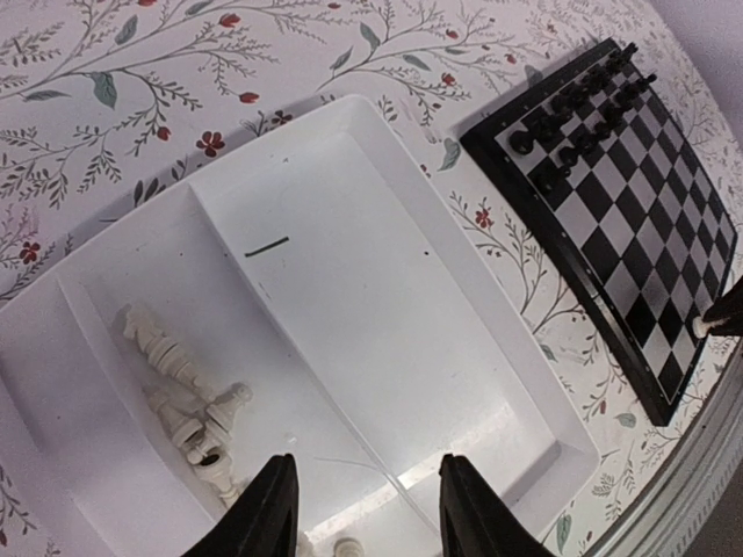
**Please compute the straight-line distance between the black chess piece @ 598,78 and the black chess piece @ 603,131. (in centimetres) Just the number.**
6.9

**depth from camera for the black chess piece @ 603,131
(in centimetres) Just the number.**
27.1

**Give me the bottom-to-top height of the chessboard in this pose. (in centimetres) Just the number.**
2.6

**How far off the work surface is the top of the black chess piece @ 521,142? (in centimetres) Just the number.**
2.5

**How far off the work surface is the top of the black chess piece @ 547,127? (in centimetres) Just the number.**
3.2

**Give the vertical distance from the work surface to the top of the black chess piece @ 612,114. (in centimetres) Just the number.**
2.3

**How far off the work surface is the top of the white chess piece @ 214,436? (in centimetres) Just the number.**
1.5

